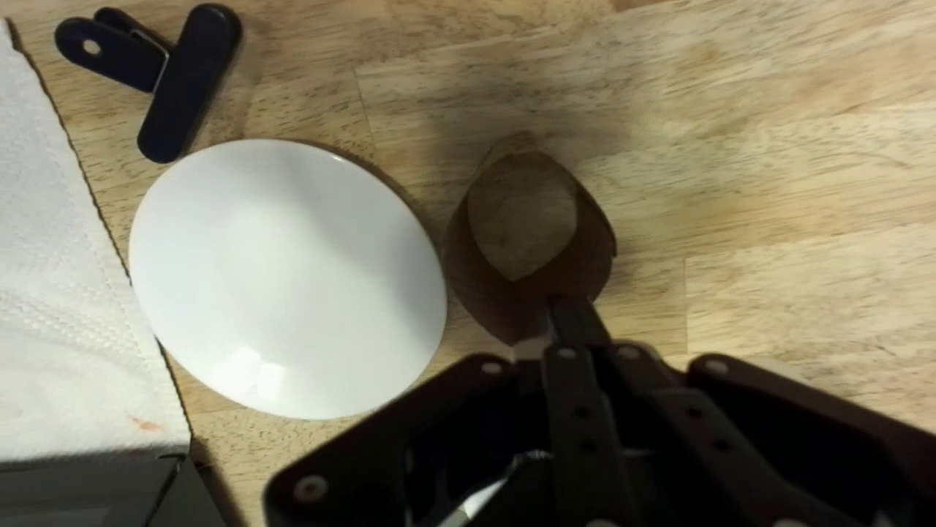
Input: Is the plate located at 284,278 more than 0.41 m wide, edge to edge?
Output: no
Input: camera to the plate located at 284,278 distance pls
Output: roughly 0.30 m
